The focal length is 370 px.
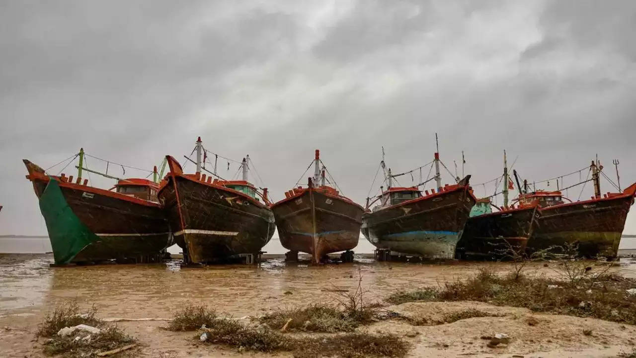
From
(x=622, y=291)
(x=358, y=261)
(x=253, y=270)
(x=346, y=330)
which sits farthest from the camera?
(x=358, y=261)

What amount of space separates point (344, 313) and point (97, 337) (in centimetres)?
321

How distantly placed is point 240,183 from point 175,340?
15.9 m

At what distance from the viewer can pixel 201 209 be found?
1581cm

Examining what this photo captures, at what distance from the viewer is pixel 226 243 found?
17.2 metres

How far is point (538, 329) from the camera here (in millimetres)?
4633

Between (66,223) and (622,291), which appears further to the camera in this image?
(66,223)

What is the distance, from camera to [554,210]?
21.5 metres

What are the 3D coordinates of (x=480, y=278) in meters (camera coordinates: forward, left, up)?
(8.54, -3.79, -2.31)

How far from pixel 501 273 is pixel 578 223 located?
38.1ft

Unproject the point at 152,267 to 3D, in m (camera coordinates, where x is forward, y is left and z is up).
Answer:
(16.58, 7.49, -3.99)

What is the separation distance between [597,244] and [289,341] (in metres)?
23.6

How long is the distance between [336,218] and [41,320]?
1378 centimetres

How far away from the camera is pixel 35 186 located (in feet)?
51.8

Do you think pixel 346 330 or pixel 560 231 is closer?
pixel 346 330

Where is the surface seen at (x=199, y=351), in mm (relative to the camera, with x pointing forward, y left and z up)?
(4031, 1303, -1893)

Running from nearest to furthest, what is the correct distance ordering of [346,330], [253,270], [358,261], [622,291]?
1. [346,330]
2. [622,291]
3. [253,270]
4. [358,261]

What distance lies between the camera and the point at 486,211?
27469 millimetres

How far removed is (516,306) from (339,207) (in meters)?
12.6

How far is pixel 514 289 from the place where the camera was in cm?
720

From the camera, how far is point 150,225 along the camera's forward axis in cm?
1880

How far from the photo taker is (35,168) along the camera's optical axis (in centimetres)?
1558
